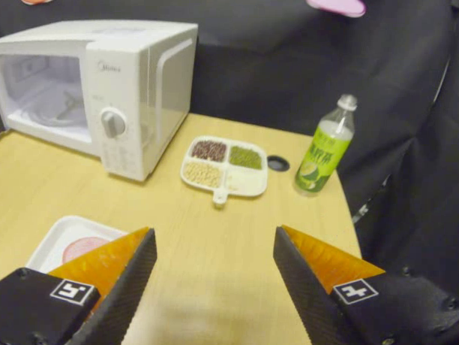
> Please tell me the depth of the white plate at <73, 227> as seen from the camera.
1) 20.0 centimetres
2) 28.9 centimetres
2) 28.9 centimetres
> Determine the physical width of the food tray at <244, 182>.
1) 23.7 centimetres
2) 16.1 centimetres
2) 16.1 centimetres
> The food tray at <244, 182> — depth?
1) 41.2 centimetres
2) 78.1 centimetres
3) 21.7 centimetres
1) 41.2 centimetres
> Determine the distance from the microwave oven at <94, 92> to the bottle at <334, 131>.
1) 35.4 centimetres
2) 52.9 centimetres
1) 35.4 centimetres
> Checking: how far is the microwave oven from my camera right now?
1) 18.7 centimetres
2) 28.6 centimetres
2) 28.6 centimetres
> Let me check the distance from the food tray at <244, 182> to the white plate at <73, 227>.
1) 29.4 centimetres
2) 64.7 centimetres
1) 29.4 centimetres
